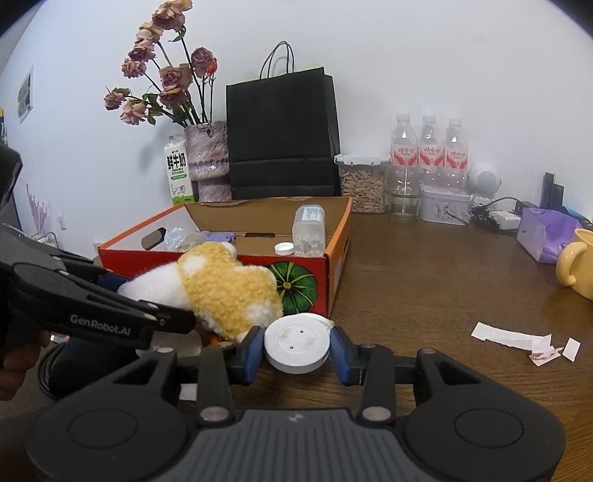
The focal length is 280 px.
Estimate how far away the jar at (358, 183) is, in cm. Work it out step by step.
True size ≈ 9.6 cm
Edges: (340, 182), (385, 186)
Apparent size = √((385 - 340)² + (186 - 182)²) = 45 px
Distance = focal length × true size / apparent size = 280 × 9.6 / 45 = 59.7 cm
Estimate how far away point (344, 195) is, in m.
0.584
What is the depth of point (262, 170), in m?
0.611
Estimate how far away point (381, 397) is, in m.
0.063
